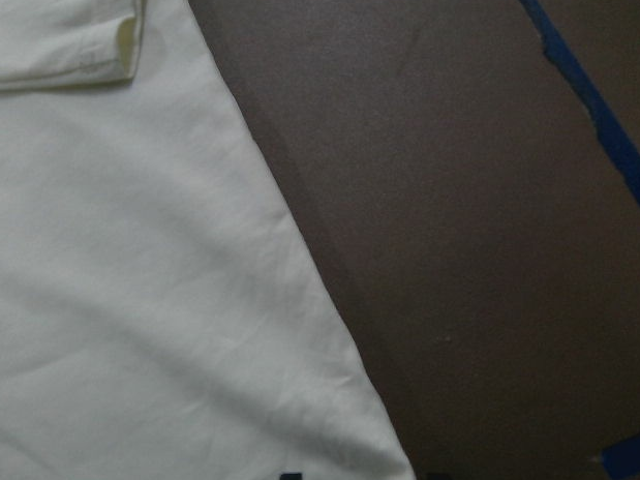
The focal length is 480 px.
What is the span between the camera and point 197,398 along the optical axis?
175 mm

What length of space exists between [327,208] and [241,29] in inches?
3.73

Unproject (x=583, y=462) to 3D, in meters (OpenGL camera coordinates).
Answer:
(0.086, -0.073, -0.155)

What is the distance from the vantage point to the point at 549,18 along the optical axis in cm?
19.6

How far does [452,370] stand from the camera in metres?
0.17

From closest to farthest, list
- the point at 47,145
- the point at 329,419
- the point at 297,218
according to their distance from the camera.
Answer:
the point at 329,419, the point at 297,218, the point at 47,145

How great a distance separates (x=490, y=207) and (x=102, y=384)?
162 millimetres

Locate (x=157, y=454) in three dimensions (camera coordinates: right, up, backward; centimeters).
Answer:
(-5.9, -7.8, -17.3)

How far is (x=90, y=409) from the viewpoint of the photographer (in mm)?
181

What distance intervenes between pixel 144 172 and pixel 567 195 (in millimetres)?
168

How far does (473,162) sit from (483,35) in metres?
0.06

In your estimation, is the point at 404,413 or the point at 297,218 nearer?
the point at 404,413

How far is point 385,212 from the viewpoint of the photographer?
0.608ft

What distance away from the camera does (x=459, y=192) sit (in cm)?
18.3

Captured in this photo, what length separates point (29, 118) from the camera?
217 mm

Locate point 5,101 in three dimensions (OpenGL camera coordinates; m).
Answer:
(-0.145, 0.064, -0.221)

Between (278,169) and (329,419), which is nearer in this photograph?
(329,419)

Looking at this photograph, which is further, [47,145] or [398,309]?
[47,145]

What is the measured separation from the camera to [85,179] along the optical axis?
205mm

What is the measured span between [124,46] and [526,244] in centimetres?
19.4

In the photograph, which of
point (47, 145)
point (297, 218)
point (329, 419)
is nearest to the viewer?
point (329, 419)

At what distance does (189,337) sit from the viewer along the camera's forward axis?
0.18m

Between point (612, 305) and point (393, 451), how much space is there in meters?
0.09
